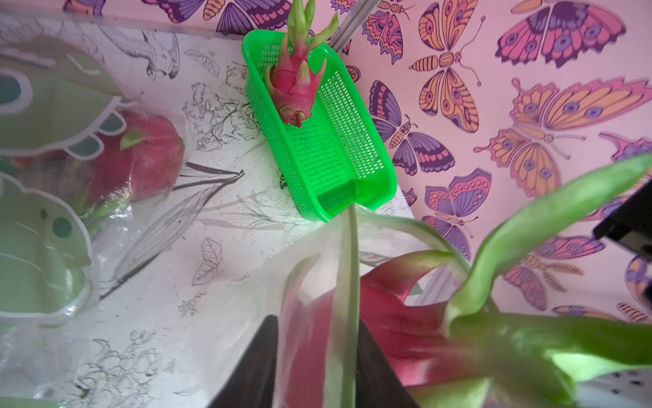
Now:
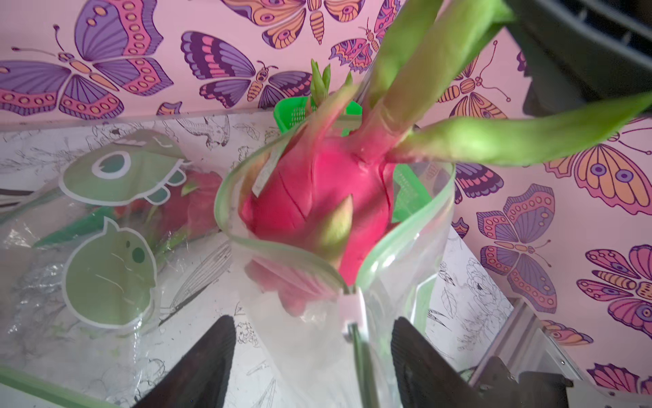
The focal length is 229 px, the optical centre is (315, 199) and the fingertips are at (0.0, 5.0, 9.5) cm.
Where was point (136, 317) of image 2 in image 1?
[66, 304]
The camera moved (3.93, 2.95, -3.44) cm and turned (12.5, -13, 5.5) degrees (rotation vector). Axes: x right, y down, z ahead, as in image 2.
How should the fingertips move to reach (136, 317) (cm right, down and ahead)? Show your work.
In image 1: (66, 304)
Lens distortion: small
Corrected for the turn = (66, 304) rotated by (-12.5, 13, -5.5) degrees = (147, 364)
Parallax in y = 364 - 317 = 47 px
Pixels from centre = 364 - 199 = 165 px
Depth = (focal length * move down - pixels from centre * move ahead) / parallax = (229 * 2.95 - 165 * (-3.44)) / 47 = (675.55 - (-567.6)) / 47 = 1243.15 / 47 = 26.5 cm
Right of the camera: about -20.8 cm
Down from the camera: about 12.8 cm
From the fingertips = (right, down, depth) - fingertips = (-20.8, 12.8, 26.5) - (0.0, 5.0, 9.5) = (-20.8, 7.8, 17.0) cm
Between the fingers? no
